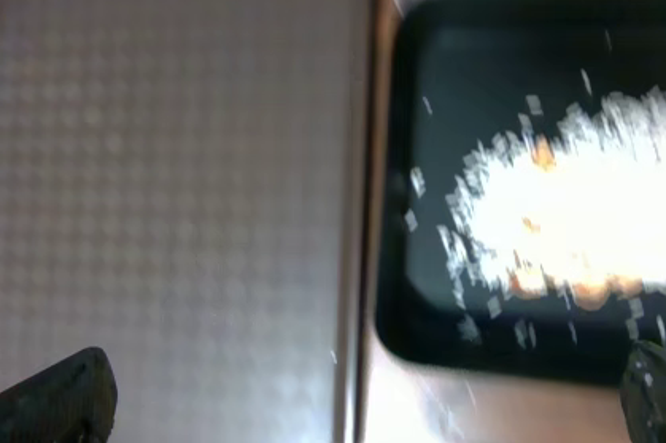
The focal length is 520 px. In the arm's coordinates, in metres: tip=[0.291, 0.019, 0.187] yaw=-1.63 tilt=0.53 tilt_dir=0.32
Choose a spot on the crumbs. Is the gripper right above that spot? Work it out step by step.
Crumbs: pixel (649, 213)
Spot straight below the gripper: (433, 286)
Gap right in the image ≈ 0.110 m
Gap up in the image ≈ 0.040 m
Image right, in the arm's axes = (cos(yaw), sin(yaw)) = (cos(-1.63), sin(-1.63)) = (-0.059, -0.998)
Image up, in the arm's axes = (-sin(yaw), cos(yaw)) = (0.998, -0.059)
Move = gap right × image right + gap up × image up = 0.110 × (-0.059, -0.998) + 0.040 × (0.998, -0.059) = (0.033, -0.112) m
Goal = tip + move = (0.291, 0.019) + (0.033, -0.112) = (0.324, -0.093) m
Length of the move = √(0.033² + (-0.112)²) = 0.117 m
Lined up (within 0.02 m)? 0.117 ≥ 0.02, so no
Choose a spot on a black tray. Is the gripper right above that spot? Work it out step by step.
Black tray: pixel (491, 48)
Spot straight below the gripper: (433, 286)
Gap right in the image ≈ 0.032 m
Gap up in the image ≈ 0.132 m
Image right, in the arm's axes = (cos(yaw), sin(yaw)) = (cos(-1.63), sin(-1.63)) = (-0.059, -0.998)
Image up, in the arm's axes = (-sin(yaw), cos(yaw)) = (0.998, -0.059)
Move = gap right × image right + gap up × image up = 0.032 × (-0.059, -0.998) + 0.132 × (0.998, -0.059) = (0.130, -0.040) m
Goal = tip + move = (0.291, 0.019) + (0.130, -0.040) = (0.421, -0.021) m
Length of the move = √(0.130² + (-0.040)²) = 0.136 m
Lined up (within 0.02 m)? 0.136 ≥ 0.02, so no
